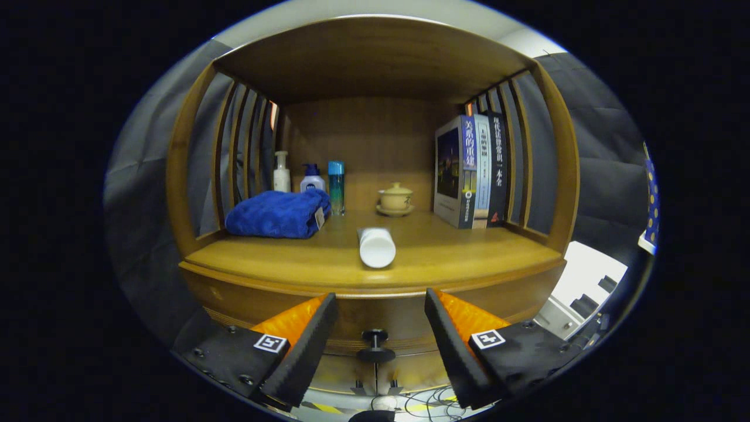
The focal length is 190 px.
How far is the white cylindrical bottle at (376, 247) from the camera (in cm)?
19.5
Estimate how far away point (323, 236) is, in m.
0.312
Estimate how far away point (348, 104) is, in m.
0.457
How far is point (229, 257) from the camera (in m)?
0.206
